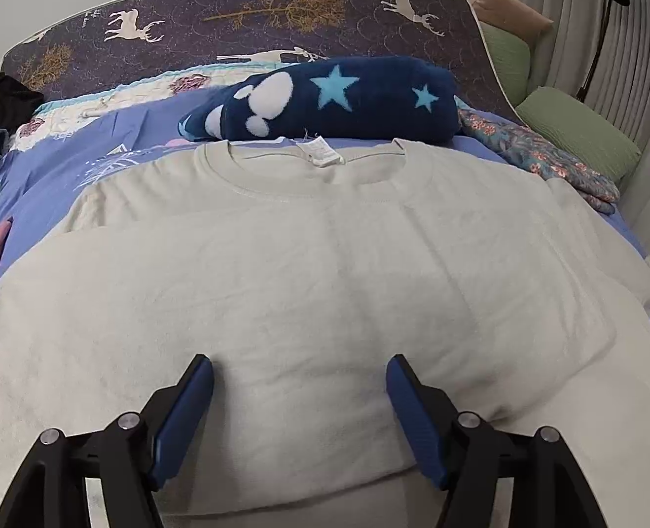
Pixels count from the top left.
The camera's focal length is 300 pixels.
- the floral cloth at (x=542, y=160) ↔ the cream T-shirt at (x=305, y=268) distance (centimetres): 28.1
- farther from viewpoint the floral cloth at (x=542, y=160) vs point (x=462, y=68): point (x=462, y=68)
- Euclidean distance point (x=92, y=326) to the rolled dark blue star blanket at (x=330, y=101) (centimetres): 29.0
